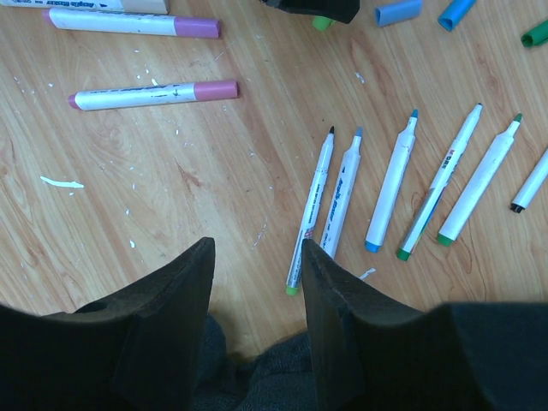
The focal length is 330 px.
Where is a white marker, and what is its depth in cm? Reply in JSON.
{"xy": [406, 139], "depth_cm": 24.5}
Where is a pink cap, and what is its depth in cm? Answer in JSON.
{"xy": [187, 26], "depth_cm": 23.1}
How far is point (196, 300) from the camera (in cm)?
11.3
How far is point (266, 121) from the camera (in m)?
0.25
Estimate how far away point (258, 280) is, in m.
0.27
